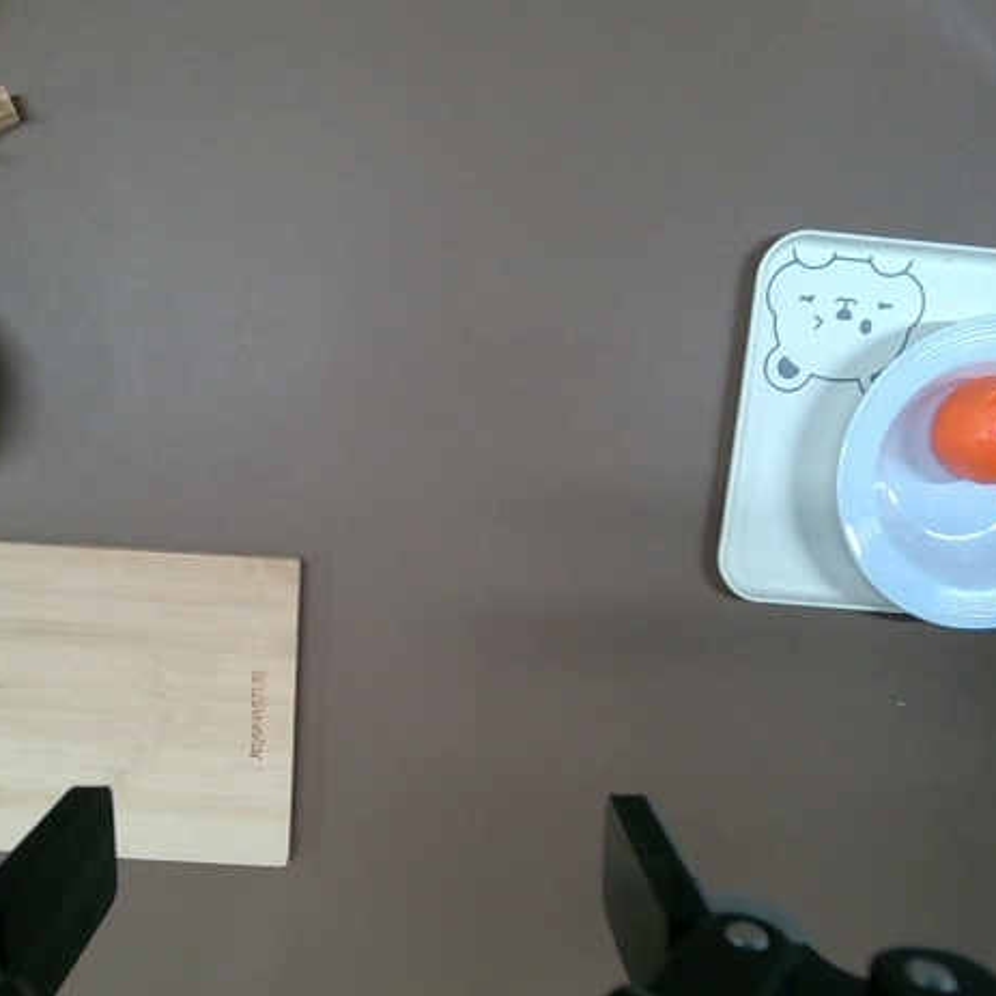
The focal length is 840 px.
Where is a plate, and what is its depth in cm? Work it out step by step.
Position in the image: (962, 553)
Edge pixels: (965, 321), (965, 627)
Size in the image = 627 - 321 = 306 px
True size ≈ 21.9 cm
Depth = focal length * true size / size in the image = 840 * 21.9 / 306 = 60.1 cm
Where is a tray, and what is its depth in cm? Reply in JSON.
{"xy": [844, 300], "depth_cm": 59.0}
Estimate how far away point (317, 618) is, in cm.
61.8
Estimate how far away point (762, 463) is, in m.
0.604
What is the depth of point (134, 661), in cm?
60.9
